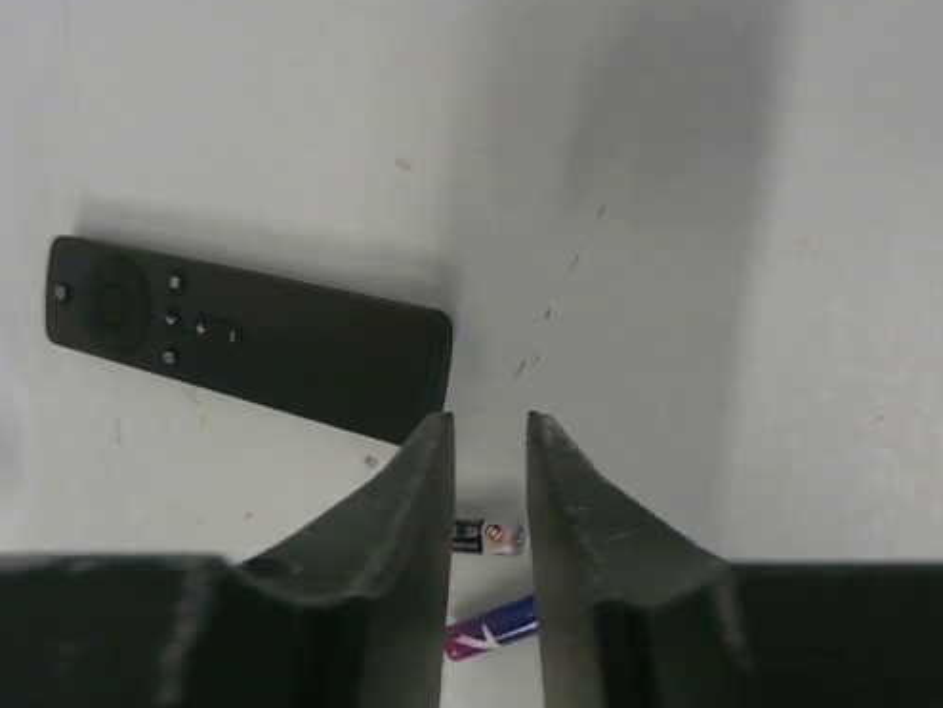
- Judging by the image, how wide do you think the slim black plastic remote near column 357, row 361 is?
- 3.8 centimetres.
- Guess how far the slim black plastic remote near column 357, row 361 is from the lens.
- 21.3 centimetres.
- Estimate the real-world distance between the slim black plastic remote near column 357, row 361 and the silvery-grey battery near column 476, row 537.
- 5.9 centimetres.
